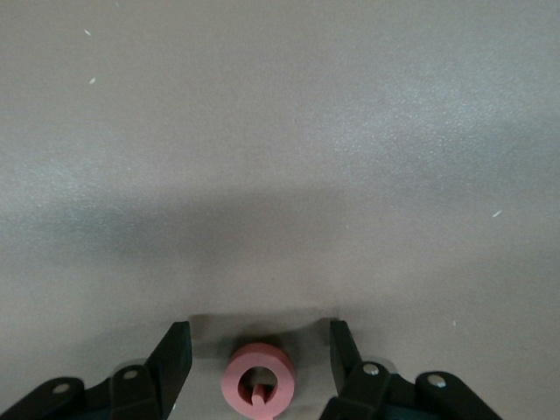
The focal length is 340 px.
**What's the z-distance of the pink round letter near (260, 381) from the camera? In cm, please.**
15.9 cm

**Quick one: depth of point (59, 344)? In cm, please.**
16.1 cm

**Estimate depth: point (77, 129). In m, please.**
0.151 m

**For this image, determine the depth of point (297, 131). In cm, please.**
14.8 cm

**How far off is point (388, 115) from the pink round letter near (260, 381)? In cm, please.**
13.5 cm

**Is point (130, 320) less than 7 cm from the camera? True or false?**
false

